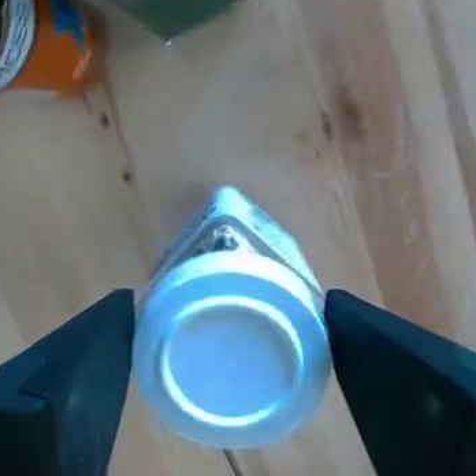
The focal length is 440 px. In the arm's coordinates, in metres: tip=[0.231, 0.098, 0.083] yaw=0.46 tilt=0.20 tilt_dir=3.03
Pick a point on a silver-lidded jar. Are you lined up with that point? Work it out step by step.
Silver-lidded jar: at (231, 346)
Going straight down, the gripper lands at: (229, 307)
Gap right in the picture ≈ 0.002 m
Gap up in the picture ≈ 0.000 m
Picture right, in the arm's axes = (cos(yaw), sin(yaw)) = (cos(0.46), sin(0.46)) = (0.896, 0.444)
Picture up, in the arm's axes = (-sin(yaw), cos(yaw)) = (-0.444, 0.896)
Move = gap right · picture right + gap up · picture up = 0.002 · (0.896, 0.444) + 0.000 · (-0.444, 0.896) = (0.002, 0.001) m
Goal = tip + move = (0.231, 0.098) + (0.002, 0.001) = (0.233, 0.099) m
Distance to move = √(0.002² + 0.001²) = 0.002 m
Lined up (within 0.02 m)? 0.002 < 0.02, so yes
